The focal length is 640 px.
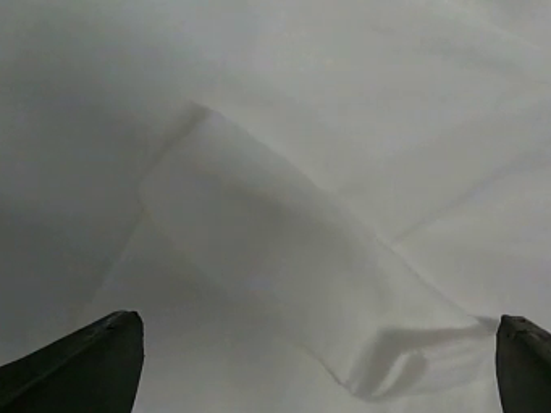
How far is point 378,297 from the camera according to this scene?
0.25 m

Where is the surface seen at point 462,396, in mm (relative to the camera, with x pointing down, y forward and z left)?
(88, 281, -87)

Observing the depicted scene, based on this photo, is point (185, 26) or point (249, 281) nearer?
point (185, 26)

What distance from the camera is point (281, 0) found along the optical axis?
8.09 inches

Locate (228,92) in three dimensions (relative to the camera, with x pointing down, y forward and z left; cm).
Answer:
(-3.7, 21.3, 1.5)

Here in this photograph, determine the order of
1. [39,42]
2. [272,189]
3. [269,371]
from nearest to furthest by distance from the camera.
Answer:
[39,42]
[272,189]
[269,371]

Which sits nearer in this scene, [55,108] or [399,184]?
[55,108]

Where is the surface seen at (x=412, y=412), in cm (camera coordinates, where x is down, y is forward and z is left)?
(9.4, 27.8, -6.2)

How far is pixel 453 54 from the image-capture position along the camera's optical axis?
0.22 m

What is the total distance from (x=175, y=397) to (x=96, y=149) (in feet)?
0.34

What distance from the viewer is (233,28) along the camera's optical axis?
8.11 inches

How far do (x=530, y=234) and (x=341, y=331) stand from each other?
0.09 metres

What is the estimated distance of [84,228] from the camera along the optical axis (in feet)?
0.72

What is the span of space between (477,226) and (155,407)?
0.483 ft

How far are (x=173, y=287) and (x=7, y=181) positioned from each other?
0.07 m

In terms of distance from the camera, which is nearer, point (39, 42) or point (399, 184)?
point (39, 42)

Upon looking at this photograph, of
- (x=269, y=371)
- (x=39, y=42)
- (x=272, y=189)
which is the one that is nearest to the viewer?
(x=39, y=42)

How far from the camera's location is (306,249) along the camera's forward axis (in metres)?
0.24

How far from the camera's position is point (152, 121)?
21.2cm

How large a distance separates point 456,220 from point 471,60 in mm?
62

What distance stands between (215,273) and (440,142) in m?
0.10

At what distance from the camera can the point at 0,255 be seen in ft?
0.71

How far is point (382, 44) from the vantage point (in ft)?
0.71
